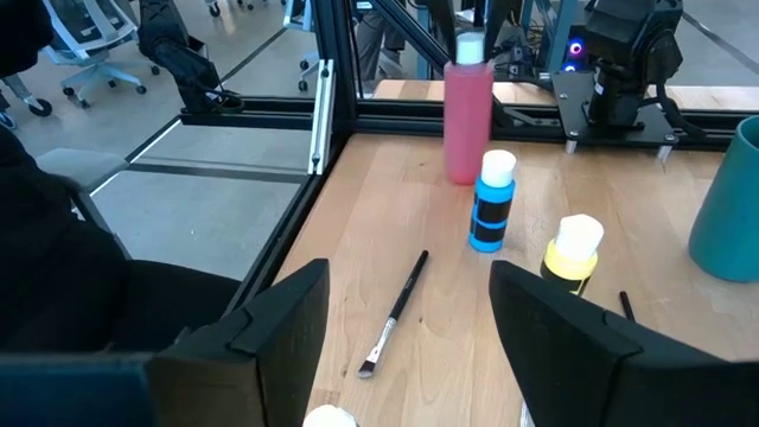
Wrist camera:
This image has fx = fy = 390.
the brush at 368,368 less than 510 millimeters from the end effector fingertips
(yes/no)
Yes

From the jaws, how far left or right is the blue bottle at 496,184?
90 millimeters to the right

How far does the arm still need to advance before the fingertips are even with the blue bottle at 496,184?
222 millimeters

